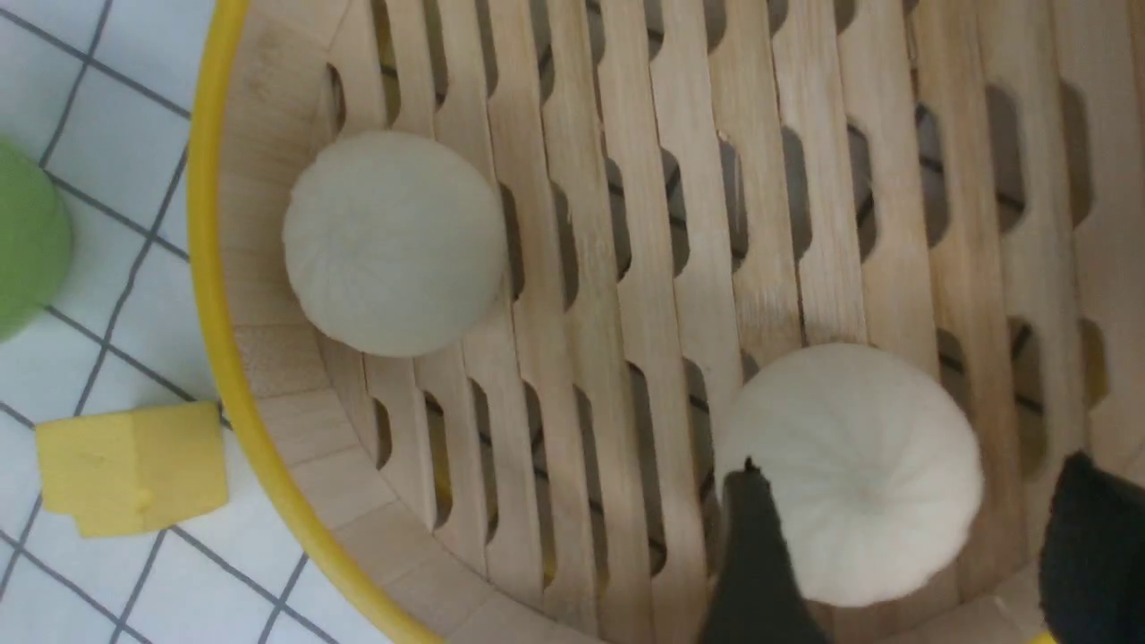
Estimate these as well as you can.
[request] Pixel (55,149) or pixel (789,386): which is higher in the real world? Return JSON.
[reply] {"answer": "pixel (789,386)"}
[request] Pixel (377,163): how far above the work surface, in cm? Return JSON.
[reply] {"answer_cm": 6.6}
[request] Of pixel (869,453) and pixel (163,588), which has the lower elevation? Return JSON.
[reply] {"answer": "pixel (163,588)"}
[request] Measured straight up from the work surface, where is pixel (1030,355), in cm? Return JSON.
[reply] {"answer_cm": 2.5}
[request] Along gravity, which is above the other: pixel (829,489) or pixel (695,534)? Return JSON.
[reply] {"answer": "pixel (829,489)"}
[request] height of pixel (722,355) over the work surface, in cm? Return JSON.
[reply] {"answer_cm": 2.7}
